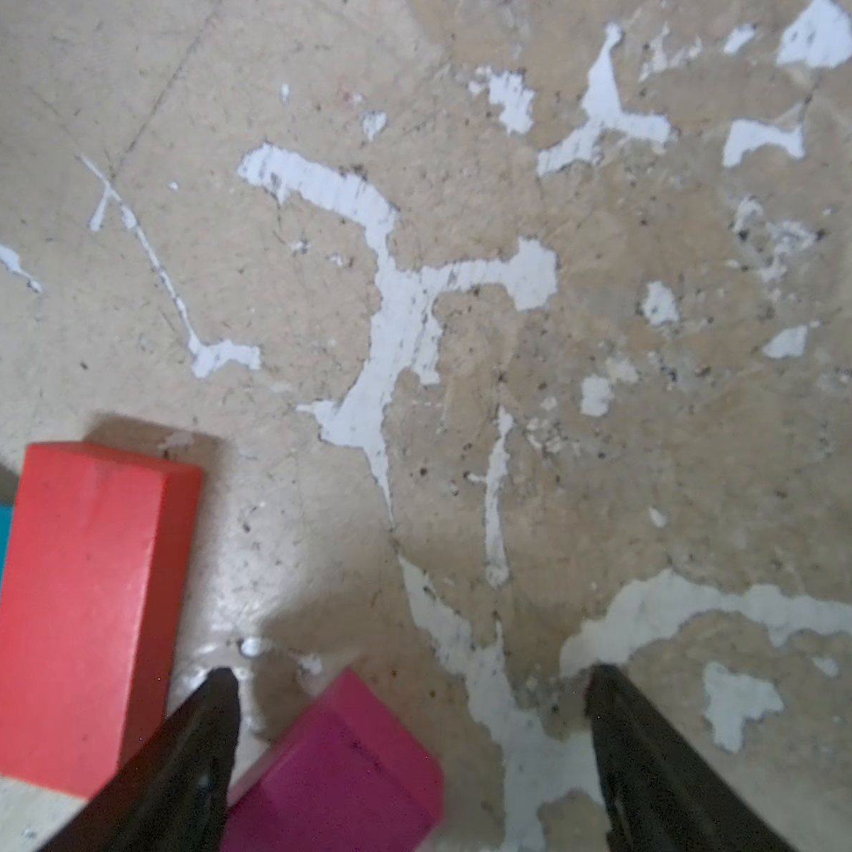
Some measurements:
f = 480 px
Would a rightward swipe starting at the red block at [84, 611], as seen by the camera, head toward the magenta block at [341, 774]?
yes

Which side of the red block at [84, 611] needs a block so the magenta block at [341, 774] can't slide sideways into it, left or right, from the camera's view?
right

